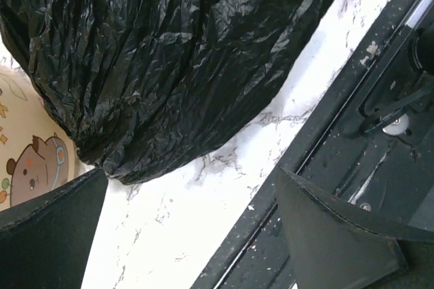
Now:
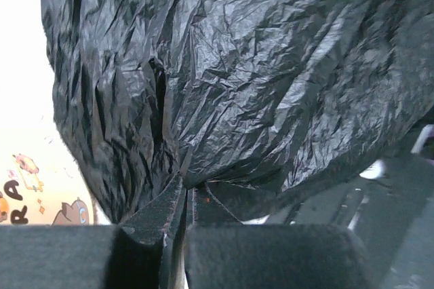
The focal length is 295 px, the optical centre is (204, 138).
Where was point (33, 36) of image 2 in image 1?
out of view
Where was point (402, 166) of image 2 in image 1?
[430, 123]
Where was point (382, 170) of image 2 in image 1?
[406, 126]
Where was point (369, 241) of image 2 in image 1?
[383, 204]
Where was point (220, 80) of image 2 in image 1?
out of view
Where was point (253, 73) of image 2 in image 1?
out of view
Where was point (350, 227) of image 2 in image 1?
[363, 188]
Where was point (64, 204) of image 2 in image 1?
[35, 138]
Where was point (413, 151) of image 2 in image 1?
out of view
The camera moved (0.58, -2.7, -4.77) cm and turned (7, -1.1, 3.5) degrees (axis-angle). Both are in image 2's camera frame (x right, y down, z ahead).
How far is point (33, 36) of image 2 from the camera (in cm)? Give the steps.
In image 1: out of view, so can't triangulate
Estimated depth ≈ 41.4 cm
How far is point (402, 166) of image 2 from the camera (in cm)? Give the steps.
In image 1: (430, 123)
Lens distortion: small
With the camera's turn undone = (430, 123) rotated by (-7, 1.1, -3.5) degrees = (438, 145)
Parallax in x = 438 − 402 = 36 px
Pixels from centre = 438 − 204 = 234 px
Depth = (focal length × move right − pixels from centre × move ahead) ÷ parallax = (295 × 0.58 − 234 × (-4.77)) ÷ 36 = (171.1 − (-1116.18)) ÷ 36 = 1287.28 ÷ 36 = 35.8 cm
